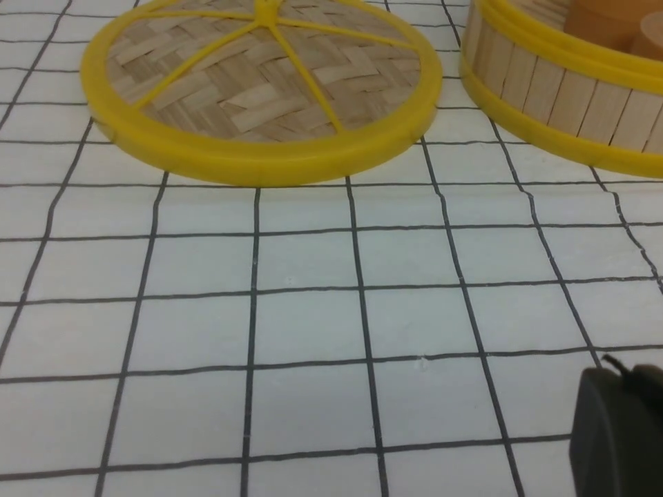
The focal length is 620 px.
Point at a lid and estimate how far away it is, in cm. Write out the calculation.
Location: (262, 73)
Edges: (87, 92), (438, 92)
Apparent size = 438 - 87 = 351 px
Real size ~ 20.2 cm
Depth = focal length * real size / apparent size = 620 * 20.2 / 351 = 35.7 cm
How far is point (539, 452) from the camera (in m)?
0.231
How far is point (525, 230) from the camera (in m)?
0.321
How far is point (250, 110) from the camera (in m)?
0.340
